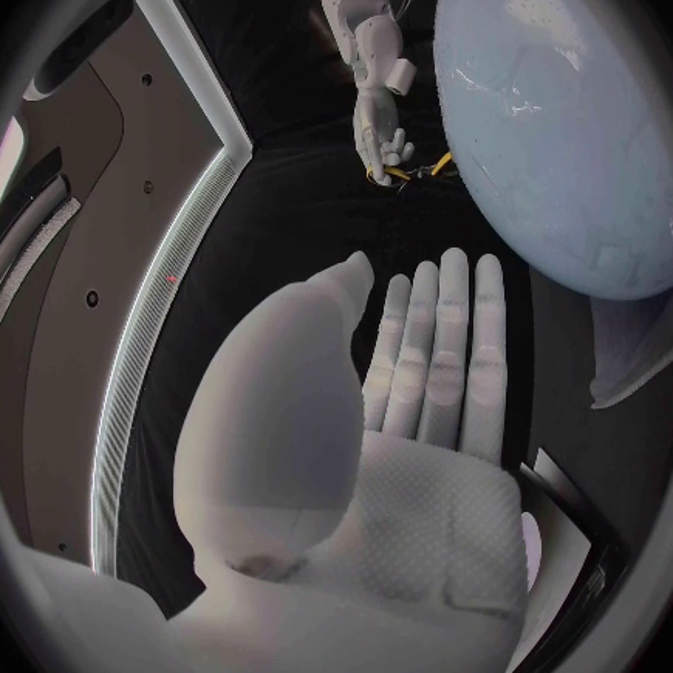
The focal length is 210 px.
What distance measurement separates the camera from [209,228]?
3.795 ft

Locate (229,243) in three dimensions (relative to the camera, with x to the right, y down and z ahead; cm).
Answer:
(-59.2, -40.8, 103.3)

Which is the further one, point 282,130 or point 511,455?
point 282,130

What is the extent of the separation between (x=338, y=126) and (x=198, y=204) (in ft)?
3.201

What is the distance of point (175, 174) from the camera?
862mm

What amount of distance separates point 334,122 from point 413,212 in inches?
34.32

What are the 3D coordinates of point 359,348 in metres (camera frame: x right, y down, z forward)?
(0.070, 0.030, 0.636)

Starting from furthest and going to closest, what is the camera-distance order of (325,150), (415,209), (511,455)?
1. (325,150)
2. (415,209)
3. (511,455)

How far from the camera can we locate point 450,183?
2.360ft

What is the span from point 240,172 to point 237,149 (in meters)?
0.144

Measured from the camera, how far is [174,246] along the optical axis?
973 mm

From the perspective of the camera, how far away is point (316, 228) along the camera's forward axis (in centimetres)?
86.0

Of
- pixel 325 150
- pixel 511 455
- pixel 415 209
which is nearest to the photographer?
pixel 511 455

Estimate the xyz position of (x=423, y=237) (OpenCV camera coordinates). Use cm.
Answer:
(31.3, -28.4, 68.8)

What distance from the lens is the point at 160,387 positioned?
86.5 cm

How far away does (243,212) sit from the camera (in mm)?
1090

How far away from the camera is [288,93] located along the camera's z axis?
3.202ft

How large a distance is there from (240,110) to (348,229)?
1.218 metres

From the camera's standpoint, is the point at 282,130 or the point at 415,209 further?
the point at 282,130

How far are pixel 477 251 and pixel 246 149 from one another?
63.18 inches

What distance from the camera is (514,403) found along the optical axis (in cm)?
45.3

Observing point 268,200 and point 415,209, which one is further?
point 268,200

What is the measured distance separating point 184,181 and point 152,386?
0.967 metres
